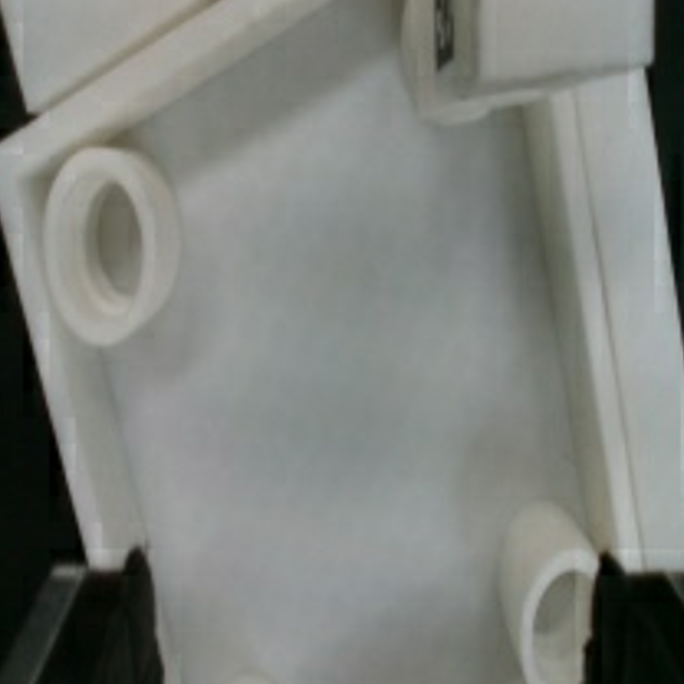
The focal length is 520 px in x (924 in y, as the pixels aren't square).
Input: Any idea how far the surface at <244, 133> is from the surface at <544, 531>? No need to be exact. Answer in a sentence.
Output: distance from the surface at <244, 133> to the surface at <544, 531> is roughly 129 millimetres
Input: Any idea how far the surface at <386, 360> is from the surface at <652, 369>? No need to be exact. Answer in a sentence.
Output: distance from the surface at <386, 360> to the surface at <652, 369> is roughly 85 millimetres
Input: Any idea how far the surface at <369, 8> is from the surface at <106, 422>? No need to be exact. Answer in a sentence.
Output: distance from the surface at <369, 8> to the surface at <106, 422> is roughly 121 millimetres
Input: What's the camera's distance to the surface at <652, 369>? No need to be exact. Answer in a sentence.
Output: Along the camera's viewing axis, the surface at <652, 369> is 163 millimetres out.
